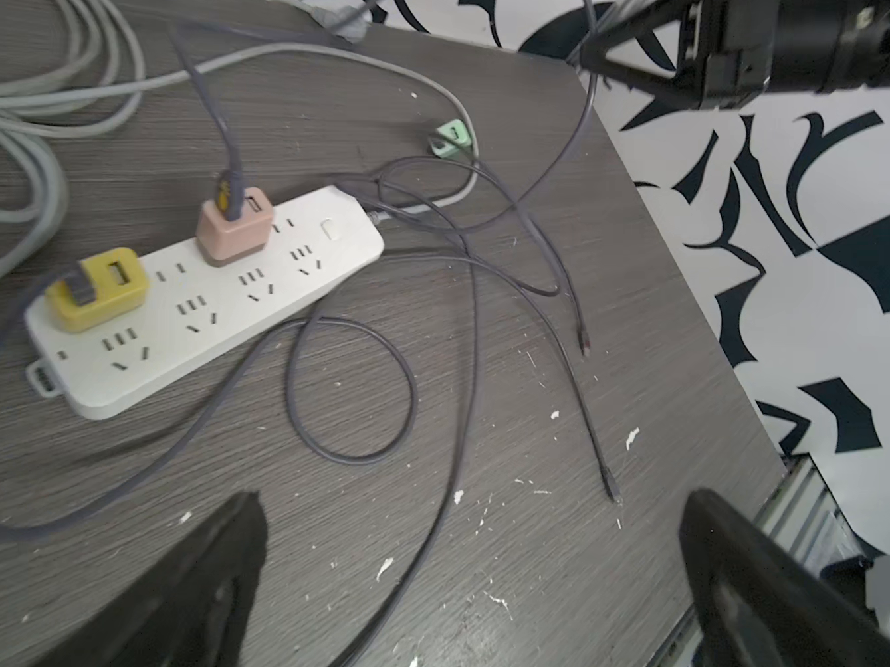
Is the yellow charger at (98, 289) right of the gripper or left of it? left
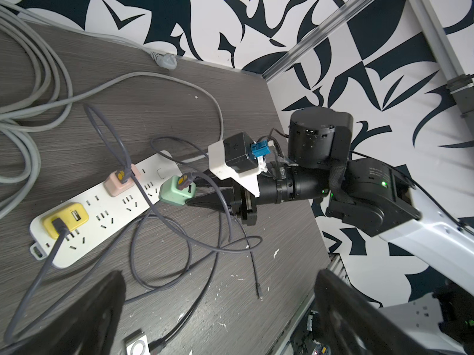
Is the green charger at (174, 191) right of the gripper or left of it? left
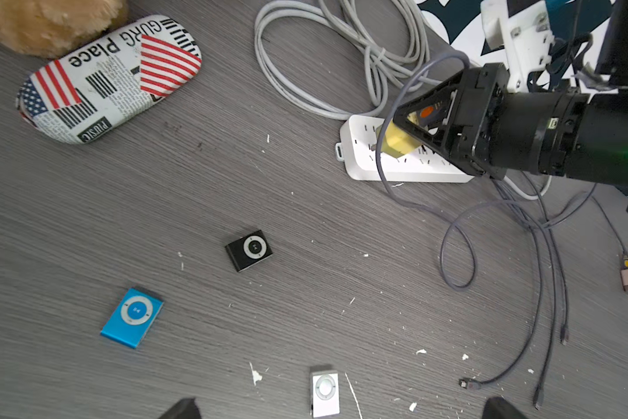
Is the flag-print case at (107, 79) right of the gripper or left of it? left
